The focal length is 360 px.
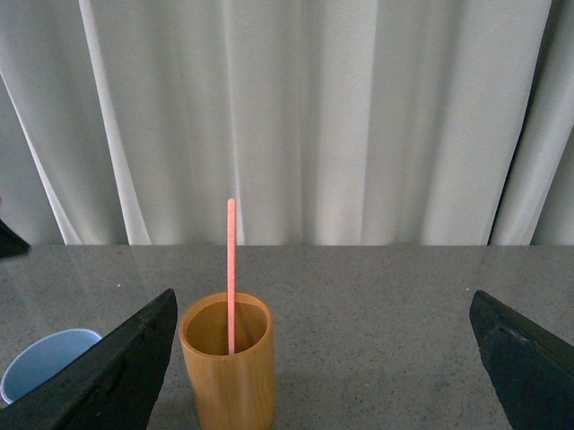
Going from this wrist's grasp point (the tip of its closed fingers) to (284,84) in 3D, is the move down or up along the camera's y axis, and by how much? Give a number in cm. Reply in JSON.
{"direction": "up", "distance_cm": 21.7}

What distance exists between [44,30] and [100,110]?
0.121m

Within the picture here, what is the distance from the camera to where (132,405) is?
0.252 ft

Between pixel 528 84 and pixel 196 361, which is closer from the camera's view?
pixel 196 361

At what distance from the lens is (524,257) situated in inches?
23.57

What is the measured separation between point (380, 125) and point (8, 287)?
2.053ft

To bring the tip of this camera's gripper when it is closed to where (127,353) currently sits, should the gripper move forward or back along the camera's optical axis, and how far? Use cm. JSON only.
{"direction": "back", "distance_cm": 2.6}

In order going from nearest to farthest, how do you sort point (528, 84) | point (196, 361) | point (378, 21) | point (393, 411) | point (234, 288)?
point (196, 361), point (234, 288), point (393, 411), point (378, 21), point (528, 84)

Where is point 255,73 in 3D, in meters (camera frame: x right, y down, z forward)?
(-0.045, -0.201, 0.491)

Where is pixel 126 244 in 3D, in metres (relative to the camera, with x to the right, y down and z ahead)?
(-0.309, 0.047, 0.685)

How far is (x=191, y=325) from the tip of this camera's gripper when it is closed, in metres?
0.245

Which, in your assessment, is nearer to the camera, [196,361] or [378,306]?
[196,361]

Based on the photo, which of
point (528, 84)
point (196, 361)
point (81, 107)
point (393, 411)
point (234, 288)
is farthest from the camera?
point (81, 107)

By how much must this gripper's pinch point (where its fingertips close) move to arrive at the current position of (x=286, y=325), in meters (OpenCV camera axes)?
(-0.009, 0.119, 0.374)

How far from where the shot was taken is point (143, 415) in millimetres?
82

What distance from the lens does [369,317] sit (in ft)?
1.587

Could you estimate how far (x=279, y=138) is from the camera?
54.7 centimetres

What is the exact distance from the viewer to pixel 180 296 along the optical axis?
1.732 feet

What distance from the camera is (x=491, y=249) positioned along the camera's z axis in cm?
62.1

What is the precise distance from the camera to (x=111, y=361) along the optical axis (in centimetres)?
7.0

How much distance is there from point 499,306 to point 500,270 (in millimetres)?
566

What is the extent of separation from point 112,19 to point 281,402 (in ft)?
1.675

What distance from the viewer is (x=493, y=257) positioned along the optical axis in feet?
1.969

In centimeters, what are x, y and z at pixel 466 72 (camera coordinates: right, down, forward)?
(25.1, -20.7, 49.6)

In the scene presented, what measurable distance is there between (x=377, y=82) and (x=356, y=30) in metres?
0.072

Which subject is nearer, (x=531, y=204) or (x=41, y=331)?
(x=41, y=331)

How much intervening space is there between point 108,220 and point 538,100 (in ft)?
2.397
